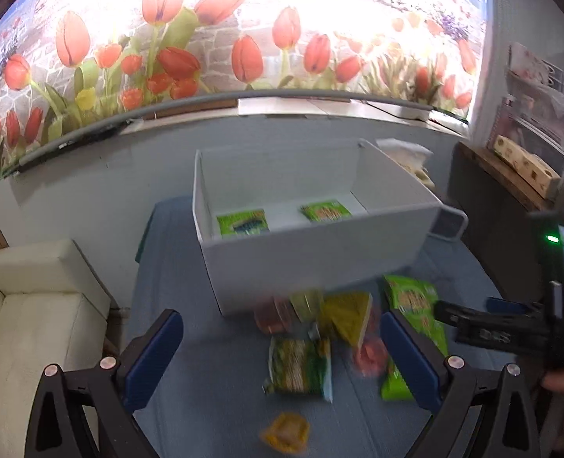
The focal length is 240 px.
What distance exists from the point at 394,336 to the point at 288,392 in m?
0.151

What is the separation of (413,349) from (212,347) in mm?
219

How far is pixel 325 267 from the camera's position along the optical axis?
0.256 meters

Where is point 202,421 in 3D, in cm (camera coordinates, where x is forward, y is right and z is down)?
(16.7, -7.8, 18.4)

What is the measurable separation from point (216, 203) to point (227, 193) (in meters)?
0.027

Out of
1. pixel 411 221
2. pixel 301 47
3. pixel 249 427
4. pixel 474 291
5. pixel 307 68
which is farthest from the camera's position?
pixel 307 68

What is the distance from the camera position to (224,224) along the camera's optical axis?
36.7 centimetres

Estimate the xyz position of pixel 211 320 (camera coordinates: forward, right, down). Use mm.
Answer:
(257, -83, 106)

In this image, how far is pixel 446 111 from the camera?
0.565 meters

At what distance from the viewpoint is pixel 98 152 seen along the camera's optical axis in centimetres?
41.8

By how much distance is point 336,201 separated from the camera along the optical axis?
1.388 feet

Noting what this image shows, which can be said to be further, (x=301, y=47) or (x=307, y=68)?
(x=307, y=68)

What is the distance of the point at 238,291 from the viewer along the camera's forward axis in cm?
24.1

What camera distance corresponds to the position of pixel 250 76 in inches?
15.73

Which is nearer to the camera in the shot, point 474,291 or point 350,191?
point 474,291

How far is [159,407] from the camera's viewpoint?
0.169m

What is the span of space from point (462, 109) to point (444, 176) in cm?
25.7

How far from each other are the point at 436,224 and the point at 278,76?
415 mm

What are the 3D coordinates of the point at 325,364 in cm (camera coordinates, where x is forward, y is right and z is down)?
(21.7, 4.5, 13.9)

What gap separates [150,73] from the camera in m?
0.330

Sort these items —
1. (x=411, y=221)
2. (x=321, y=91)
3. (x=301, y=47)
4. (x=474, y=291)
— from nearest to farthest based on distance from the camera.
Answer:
(x=411, y=221) < (x=474, y=291) < (x=301, y=47) < (x=321, y=91)

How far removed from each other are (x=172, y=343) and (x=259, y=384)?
6.22 inches

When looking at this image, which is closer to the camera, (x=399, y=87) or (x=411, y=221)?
(x=411, y=221)
